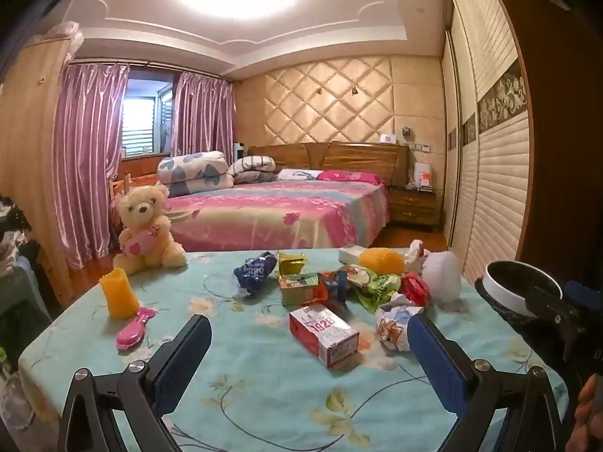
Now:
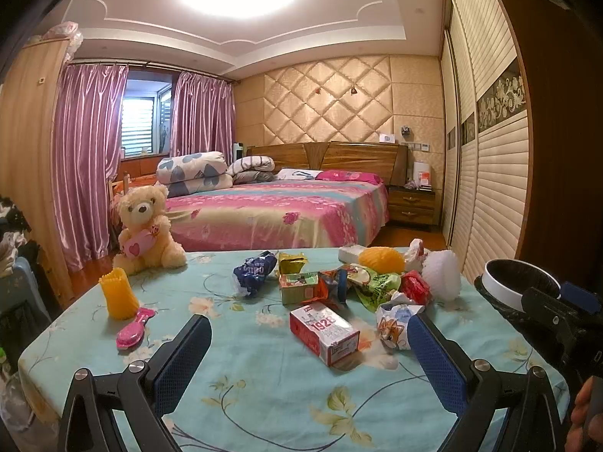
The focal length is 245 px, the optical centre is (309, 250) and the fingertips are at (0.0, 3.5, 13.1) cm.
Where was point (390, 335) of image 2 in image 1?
[390, 336]
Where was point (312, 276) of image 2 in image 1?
[312, 277]
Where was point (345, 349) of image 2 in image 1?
[345, 350]
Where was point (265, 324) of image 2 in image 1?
[264, 325]
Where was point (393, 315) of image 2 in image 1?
[393, 317]
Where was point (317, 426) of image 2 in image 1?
[315, 426]
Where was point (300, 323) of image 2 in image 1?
[300, 324]
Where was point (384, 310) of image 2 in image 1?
[383, 311]
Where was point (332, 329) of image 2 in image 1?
[331, 330]
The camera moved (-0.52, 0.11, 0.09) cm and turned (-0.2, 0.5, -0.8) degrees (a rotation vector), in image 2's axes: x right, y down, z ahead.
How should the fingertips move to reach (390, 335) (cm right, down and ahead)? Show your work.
Match in image 1: (390, 336)
Lens distortion: small
Without the rotation = (390, 336) rotated by (0.2, -0.5, 0.8) degrees = (386, 336)
Parallax in x = 386 - 390 = -4 px, too small to triangulate
Estimated depth ~ 27.1 cm
Right of the camera ~ 9.7 cm
Down from the camera ~ 10.2 cm
Offset = (right, down, depth) - fingertips = (9.7, 10.2, 27.1) - (0.0, 3.5, 13.1) = (9.7, 6.7, 14.0) cm
Between the fingers? no
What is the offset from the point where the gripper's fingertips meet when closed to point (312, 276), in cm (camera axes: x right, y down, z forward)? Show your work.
Match in image 1: (312, 277)
Lens distortion: small
Without the rotation = (312, 277) rotated by (0.2, -0.5, 0.8) degrees = (309, 276)
Parallax in x = 309 - 312 = -3 px, too small to triangulate
Estimated depth ~ 40.0 cm
Right of the camera = (x - centre x) * depth / focal length = (312 - 309) * 40.0 / 245 = 0.5 cm
Down from the camera = (y - centre y) * depth / focal length = (276 - 250) * 40.0 / 245 = 4.2 cm
Offset = (right, down, depth) - fingertips = (0.5, 4.2, 40.0) - (0.0, 3.5, 13.1) = (0.5, 0.7, 26.9) cm
Between the fingers? no
